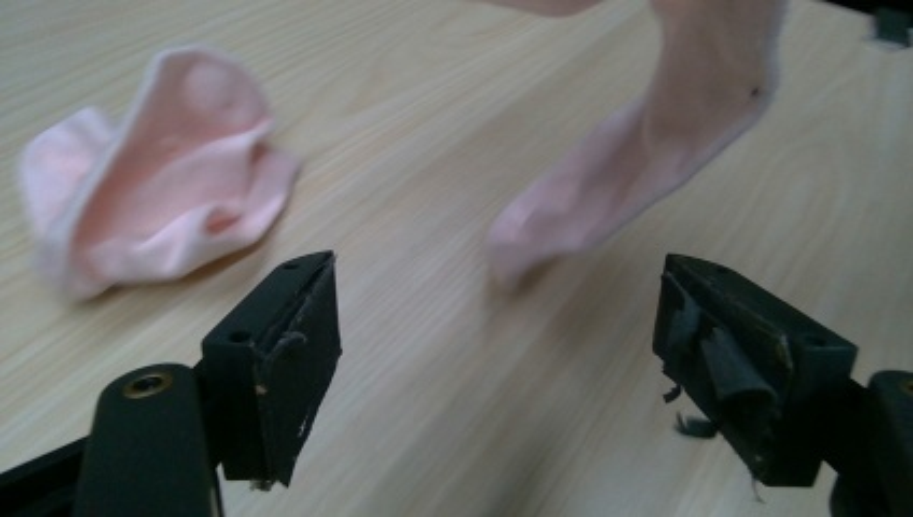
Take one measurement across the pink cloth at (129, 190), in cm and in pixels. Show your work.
Actual span ~ 8.6 cm
Endpoints: (36, 242), (268, 114)
Span in the image = sqrt((268 - 36)**2 + (242 - 114)**2) = 265 px
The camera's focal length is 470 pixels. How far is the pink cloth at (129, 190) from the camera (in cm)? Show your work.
Depth = focal length * actual span / span in the image = 470 * 8.6 / 265 = 15.3 cm
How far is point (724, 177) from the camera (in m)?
0.208
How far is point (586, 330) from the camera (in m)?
0.158
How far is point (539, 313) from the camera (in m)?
0.161
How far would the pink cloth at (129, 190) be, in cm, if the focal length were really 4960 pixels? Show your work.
Depth = focal length * actual span / span in the image = 4960 * 8.6 / 265 = 161.0 cm
